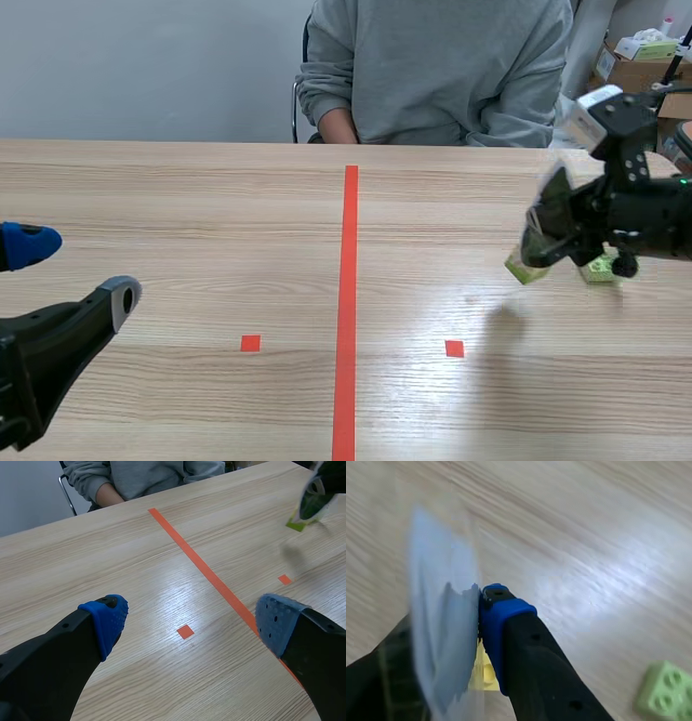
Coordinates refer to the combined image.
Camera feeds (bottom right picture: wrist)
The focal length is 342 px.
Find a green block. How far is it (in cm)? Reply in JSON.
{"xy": [672, 696], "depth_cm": 22.1}
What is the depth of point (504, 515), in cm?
26.6
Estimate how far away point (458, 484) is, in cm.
26.9
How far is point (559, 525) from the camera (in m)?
0.268
